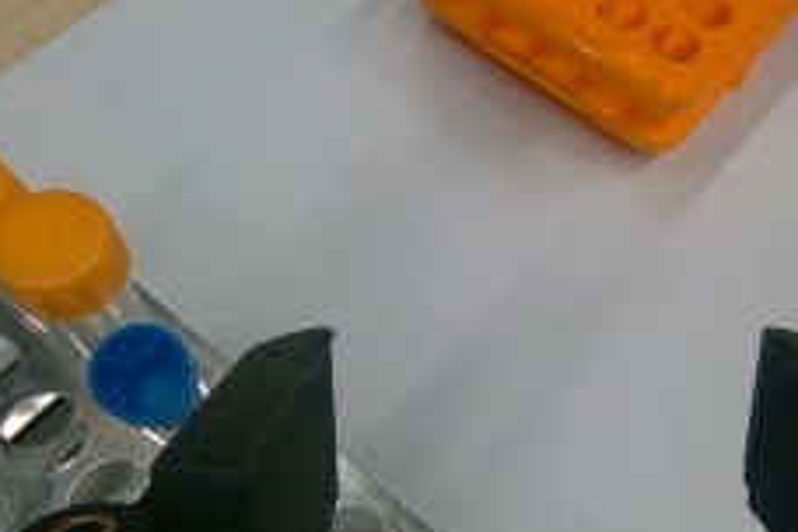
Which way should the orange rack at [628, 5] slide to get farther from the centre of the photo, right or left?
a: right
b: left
a
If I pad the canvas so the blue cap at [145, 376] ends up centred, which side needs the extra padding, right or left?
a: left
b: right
a
